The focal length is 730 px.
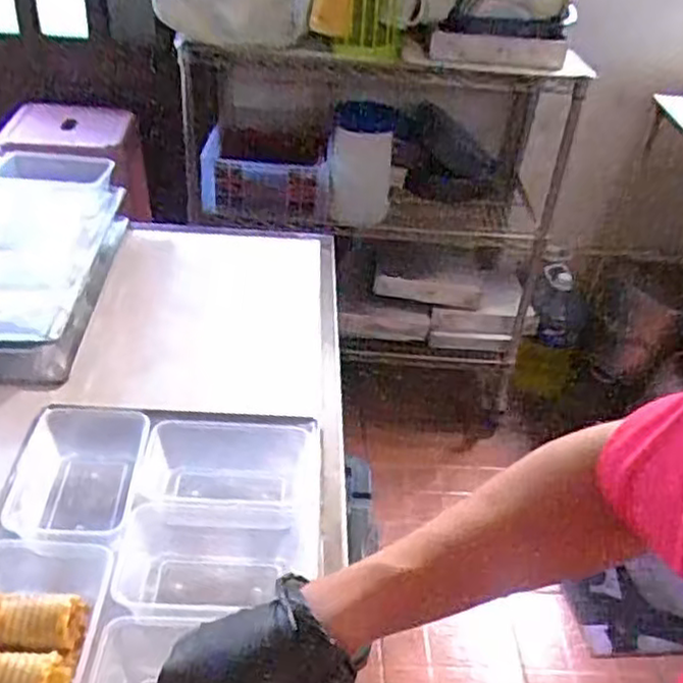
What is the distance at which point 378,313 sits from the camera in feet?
6.555

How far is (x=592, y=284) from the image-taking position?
2120 millimetres

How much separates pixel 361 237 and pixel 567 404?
0.906 m

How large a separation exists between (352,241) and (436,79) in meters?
0.444

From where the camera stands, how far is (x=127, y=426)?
2.659 ft

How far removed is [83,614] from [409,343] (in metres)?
1.513

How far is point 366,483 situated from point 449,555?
860 mm

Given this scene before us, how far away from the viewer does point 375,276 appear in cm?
192.2

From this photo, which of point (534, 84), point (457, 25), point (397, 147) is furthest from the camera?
point (397, 147)

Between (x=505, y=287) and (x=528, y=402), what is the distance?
419 millimetres

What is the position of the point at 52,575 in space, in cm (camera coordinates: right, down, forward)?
(-27.2, 22.0, 66.6)

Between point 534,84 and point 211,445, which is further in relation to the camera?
point 534,84

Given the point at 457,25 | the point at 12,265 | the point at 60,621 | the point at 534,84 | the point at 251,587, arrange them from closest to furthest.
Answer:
the point at 60,621 < the point at 251,587 < the point at 12,265 < the point at 457,25 < the point at 534,84

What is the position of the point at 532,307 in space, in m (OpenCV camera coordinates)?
(0.537, -0.094, 2.078)

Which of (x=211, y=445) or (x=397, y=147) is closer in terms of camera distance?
(x=211, y=445)

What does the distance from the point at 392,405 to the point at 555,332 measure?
20.26 inches

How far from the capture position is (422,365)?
6.904 feet

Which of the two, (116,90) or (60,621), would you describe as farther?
(116,90)

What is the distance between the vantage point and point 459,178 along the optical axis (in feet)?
6.288

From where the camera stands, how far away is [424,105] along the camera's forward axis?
1.696m

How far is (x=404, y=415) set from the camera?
7.162 feet

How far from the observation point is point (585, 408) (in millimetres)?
2278

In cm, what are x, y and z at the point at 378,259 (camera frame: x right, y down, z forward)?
(9.5, -20.8, 188.3)
